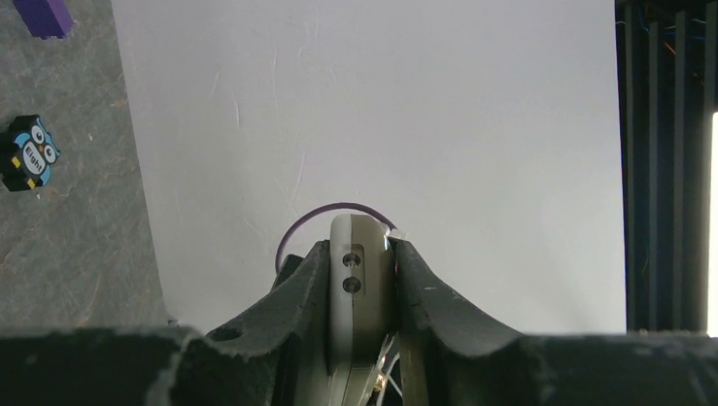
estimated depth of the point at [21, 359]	3.4 cm
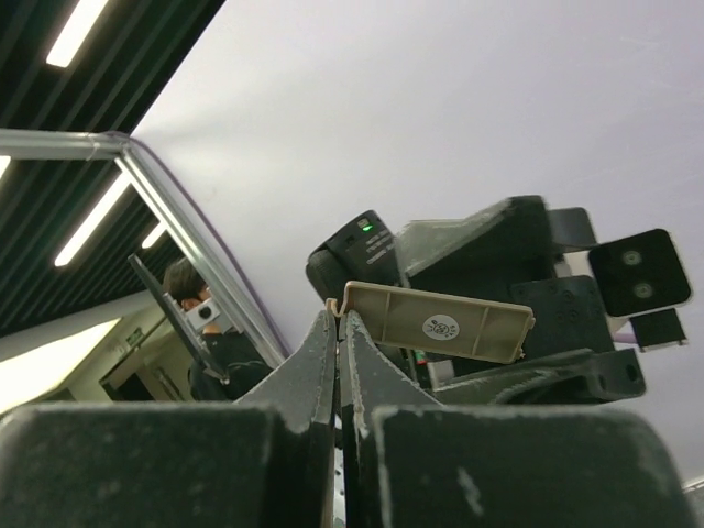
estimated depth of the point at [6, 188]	267.3 cm
